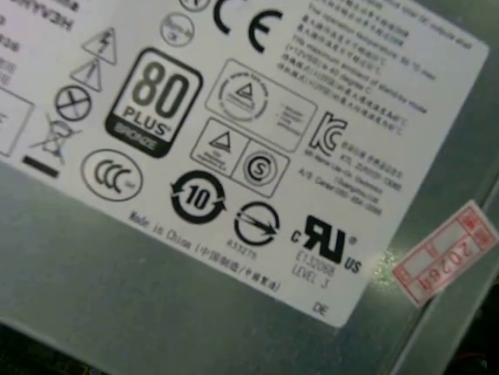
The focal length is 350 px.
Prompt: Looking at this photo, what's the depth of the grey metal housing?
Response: 44 mm

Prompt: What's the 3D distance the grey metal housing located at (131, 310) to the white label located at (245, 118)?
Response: 29 mm

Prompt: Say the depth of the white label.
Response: 44 mm

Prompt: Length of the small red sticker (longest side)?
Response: 15 mm

